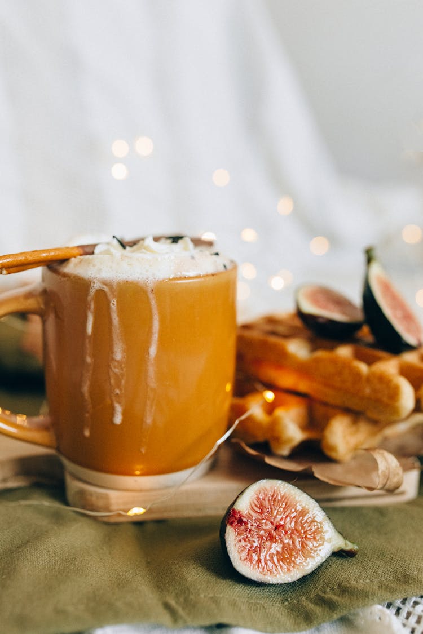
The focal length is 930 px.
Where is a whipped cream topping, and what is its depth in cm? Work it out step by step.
Position in the image: (148, 260)
Endpoints: (61, 266), (227, 257)
Span in pixels = √((227 - 61)² + (266 - 257)²) = 166 px
Physical span ≈ 7.2 cm
Distance = focal length × physical span / span in pixels = 930 × 7.2 / 166 = 40.3 cm
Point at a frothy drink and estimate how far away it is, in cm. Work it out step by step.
Position in the image: (140, 355)
Endpoints: (125, 473), (155, 242)
Span in pixels = √((155 - 125)² + (473 - 242)²) = 233 px
Physical span ≈ 10.2 cm
Distance = focal length × physical span / span in pixels = 930 × 10.2 / 233 = 40.7 cm
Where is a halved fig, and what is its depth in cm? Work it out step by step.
Position in the image: (279, 533)
Endpoints: (222, 522), (357, 548)
Span in pixels = √((357 - 222)² + (548 - 522)²) = 137 px
Physical span ≈ 5.7 cm
Distance = focal length × physical span / span in pixels = 930 × 5.7 / 137 = 38.7 cm
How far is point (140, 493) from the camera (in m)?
0.424
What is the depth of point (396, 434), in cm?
45.6
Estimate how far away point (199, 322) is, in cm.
40.6
